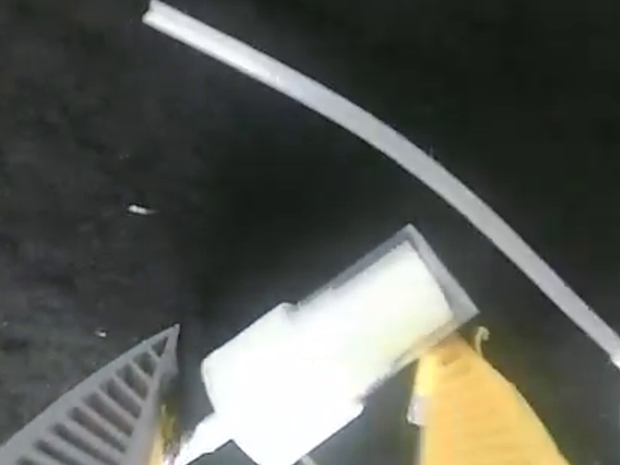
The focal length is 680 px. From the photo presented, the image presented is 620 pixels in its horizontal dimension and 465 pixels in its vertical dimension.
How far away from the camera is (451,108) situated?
0.375 ft

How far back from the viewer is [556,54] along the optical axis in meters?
0.111

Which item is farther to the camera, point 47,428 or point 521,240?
point 521,240

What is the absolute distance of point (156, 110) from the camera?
0.115 m

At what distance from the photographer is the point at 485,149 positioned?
11.6 centimetres

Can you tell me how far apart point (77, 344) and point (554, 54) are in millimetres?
99

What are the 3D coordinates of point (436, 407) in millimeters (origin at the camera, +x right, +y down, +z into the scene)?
(20, 28, 110)

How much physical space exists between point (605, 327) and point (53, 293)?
10.2 centimetres

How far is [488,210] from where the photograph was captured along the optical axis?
0.391 ft

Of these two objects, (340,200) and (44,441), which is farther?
(340,200)

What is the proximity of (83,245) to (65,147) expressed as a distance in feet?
0.060

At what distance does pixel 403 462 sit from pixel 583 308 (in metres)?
0.048

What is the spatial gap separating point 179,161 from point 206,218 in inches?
0.44

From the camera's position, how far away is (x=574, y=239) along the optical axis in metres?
0.122

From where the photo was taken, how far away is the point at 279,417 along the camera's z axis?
0.362 ft

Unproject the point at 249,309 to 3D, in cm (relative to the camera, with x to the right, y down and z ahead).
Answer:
(-1.1, 1.5, 12.7)

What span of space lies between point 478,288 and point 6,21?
9.3cm

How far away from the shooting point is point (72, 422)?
10.0 centimetres

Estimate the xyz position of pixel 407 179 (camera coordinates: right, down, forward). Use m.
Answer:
(0.017, -0.009, 0.118)

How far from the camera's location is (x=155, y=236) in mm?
122
